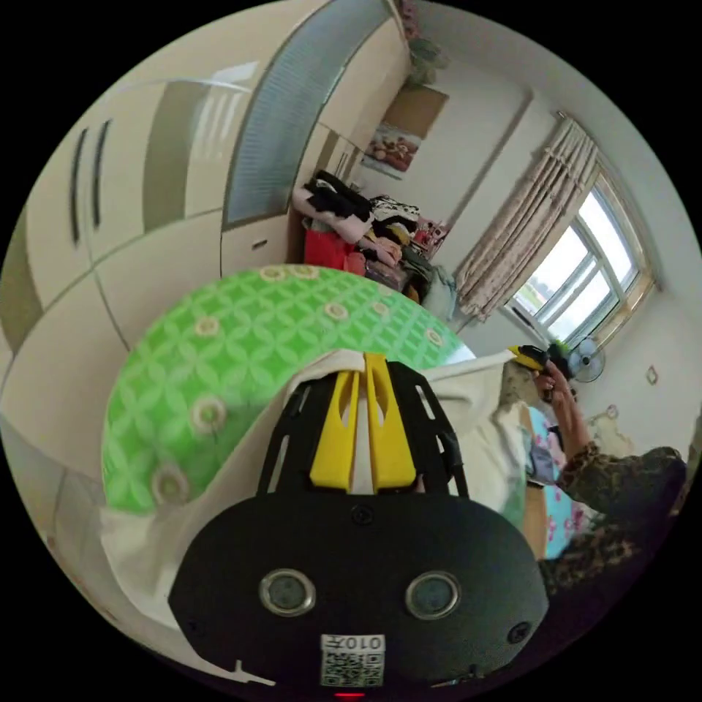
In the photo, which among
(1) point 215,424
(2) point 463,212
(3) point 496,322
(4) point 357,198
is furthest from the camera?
(3) point 496,322

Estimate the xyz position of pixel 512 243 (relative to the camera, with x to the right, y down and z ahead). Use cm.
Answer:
(157.3, -113.0, 146.4)

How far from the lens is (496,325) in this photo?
7.529 ft

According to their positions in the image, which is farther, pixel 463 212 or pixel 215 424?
pixel 463 212

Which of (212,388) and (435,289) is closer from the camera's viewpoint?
(212,388)

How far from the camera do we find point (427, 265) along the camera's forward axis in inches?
72.98

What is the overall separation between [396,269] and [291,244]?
0.962 meters

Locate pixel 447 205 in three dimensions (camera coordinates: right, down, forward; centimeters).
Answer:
(103.5, -167.0, 173.5)

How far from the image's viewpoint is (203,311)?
1.555 ft

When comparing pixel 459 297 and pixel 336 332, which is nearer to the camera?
pixel 336 332

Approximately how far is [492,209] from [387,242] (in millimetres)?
1255

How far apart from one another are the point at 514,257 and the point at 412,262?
44.58 inches

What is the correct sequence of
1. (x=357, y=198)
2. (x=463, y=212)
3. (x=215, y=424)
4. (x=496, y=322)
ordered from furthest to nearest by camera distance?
(x=496, y=322) > (x=463, y=212) > (x=357, y=198) > (x=215, y=424)

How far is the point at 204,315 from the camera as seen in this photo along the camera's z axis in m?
0.468

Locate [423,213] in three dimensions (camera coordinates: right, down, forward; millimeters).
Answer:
(791, -1624, 1891)

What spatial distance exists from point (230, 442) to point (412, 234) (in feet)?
7.033

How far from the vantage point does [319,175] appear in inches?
38.64

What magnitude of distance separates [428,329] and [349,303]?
1.221ft

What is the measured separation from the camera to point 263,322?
1.765ft

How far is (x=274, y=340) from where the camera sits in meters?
0.517

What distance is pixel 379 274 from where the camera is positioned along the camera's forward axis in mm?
1710

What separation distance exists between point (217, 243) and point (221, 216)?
12.3 cm

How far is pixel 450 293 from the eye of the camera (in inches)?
78.18
